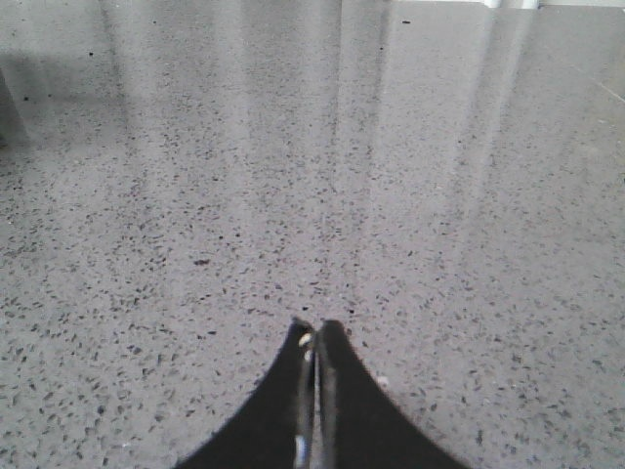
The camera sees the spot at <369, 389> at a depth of 8.3 cm.
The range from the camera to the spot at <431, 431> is 14.4 cm.
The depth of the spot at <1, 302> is 17.7 cm.
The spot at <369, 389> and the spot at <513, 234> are 16.5 cm apart.
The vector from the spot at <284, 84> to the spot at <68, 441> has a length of 28.7 cm.
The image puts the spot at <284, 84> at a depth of 36.5 cm.
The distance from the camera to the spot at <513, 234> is 22.4 cm.
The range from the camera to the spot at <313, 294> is 18.8 cm.
